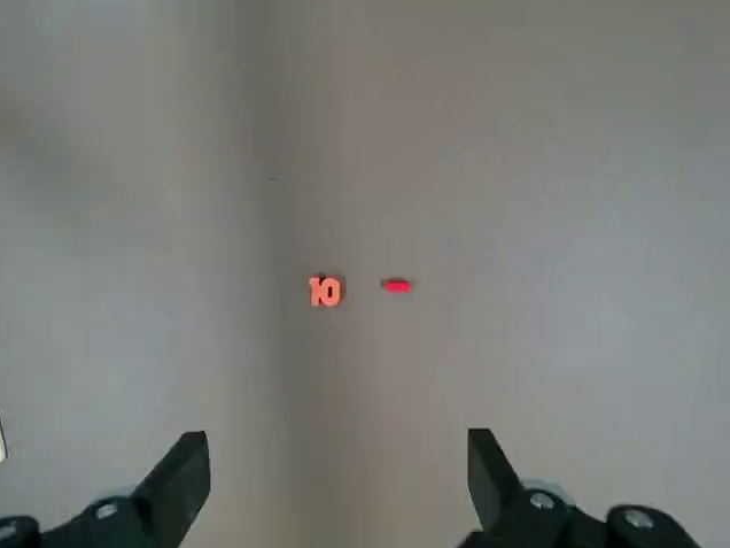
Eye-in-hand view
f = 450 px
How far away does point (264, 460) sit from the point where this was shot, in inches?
24.7 inches from the camera.
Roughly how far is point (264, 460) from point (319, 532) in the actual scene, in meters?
Just about 0.137 meters.
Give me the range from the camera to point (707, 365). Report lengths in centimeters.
Roughly 57.7 centimeters from the viewpoint.
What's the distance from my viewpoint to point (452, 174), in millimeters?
Estimated at 558 millimeters.
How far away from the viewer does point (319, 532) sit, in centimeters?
Close to 64.3 centimeters.
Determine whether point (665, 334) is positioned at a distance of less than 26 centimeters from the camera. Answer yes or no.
no
